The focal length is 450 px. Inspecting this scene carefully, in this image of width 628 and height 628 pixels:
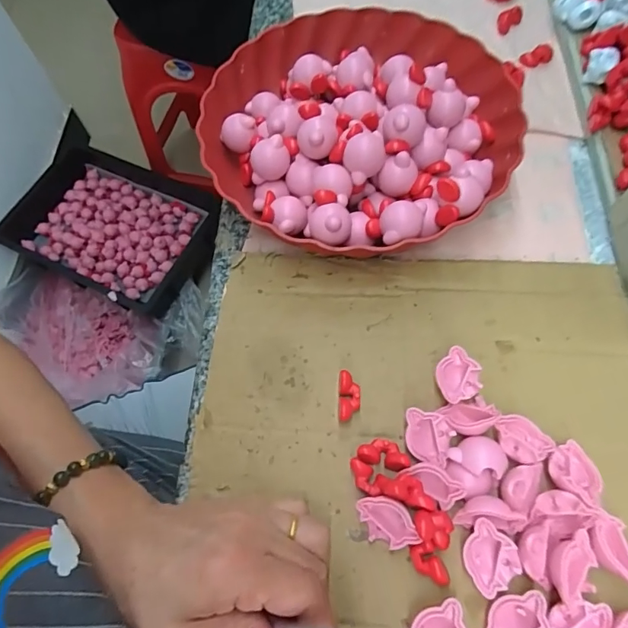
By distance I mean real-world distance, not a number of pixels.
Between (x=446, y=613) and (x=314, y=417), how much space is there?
127mm

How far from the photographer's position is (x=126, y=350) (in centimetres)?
101.9

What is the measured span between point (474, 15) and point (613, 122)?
0.711 ft

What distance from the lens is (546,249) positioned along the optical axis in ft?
1.149

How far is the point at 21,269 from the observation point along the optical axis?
112.2 cm

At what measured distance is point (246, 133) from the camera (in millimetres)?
358

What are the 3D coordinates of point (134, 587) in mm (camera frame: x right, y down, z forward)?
(-85, 129, 211)

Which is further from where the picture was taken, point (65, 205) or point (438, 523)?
point (65, 205)

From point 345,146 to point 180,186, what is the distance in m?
0.918

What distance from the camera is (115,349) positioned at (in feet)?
3.527

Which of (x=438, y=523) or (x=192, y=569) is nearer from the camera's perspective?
(x=192, y=569)

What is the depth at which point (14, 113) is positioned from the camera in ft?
4.332

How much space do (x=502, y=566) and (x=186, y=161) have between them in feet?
5.325

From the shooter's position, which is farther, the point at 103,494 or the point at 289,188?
the point at 289,188

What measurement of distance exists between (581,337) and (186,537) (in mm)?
279

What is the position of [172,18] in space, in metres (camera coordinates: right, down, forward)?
(-0.251, -0.522, 0.786)

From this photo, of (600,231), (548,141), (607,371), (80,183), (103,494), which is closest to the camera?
(103,494)

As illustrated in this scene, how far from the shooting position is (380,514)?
0.858ft

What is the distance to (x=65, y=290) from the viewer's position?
1.171m

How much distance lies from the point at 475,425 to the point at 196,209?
1.000m

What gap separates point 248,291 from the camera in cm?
33.8

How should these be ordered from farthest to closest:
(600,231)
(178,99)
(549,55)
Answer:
(178,99)
(549,55)
(600,231)

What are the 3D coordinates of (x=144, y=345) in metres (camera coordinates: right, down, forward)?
(-0.389, 0.071, 1.017)
